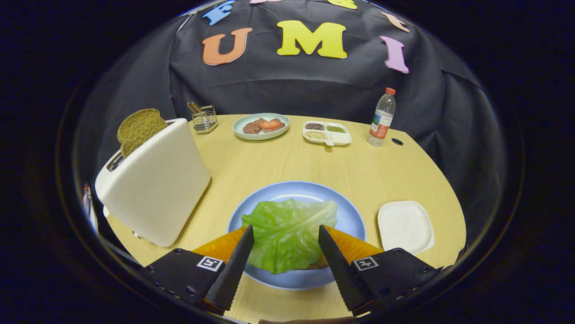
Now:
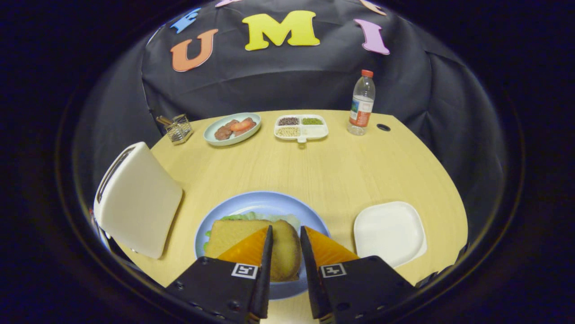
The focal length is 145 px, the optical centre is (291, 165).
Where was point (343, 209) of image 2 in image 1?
[367, 204]
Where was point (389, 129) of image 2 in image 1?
[402, 144]
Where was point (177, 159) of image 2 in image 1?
[202, 147]
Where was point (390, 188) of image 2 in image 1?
[403, 191]
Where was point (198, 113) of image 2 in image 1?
[222, 108]
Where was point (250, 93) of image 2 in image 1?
[277, 96]
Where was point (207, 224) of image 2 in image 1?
[245, 208]
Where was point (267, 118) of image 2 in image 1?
[294, 121]
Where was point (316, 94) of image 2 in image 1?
[338, 105]
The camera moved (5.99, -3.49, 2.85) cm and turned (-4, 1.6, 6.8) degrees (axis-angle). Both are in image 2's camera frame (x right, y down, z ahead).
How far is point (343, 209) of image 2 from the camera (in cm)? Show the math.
Same point in image 1: (367, 204)
Lens distortion: too large to triangulate
Depth ≈ 22.9 cm
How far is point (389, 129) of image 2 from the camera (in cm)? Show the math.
Same point in image 1: (402, 144)
Lens distortion: too large to triangulate
Depth ≈ 44.1 cm
